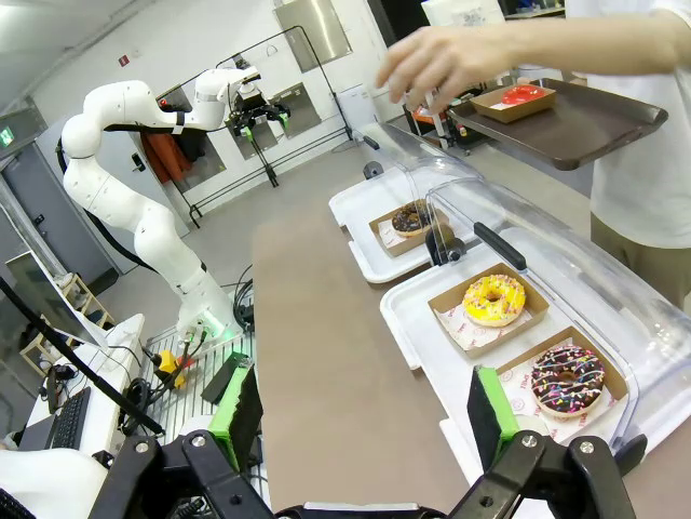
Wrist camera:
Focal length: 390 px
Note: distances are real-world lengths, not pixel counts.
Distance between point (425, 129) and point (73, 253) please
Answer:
4.04m.
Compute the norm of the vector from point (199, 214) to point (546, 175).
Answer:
3.47m.
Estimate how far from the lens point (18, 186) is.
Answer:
3.12m.
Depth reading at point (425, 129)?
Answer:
3.70m.
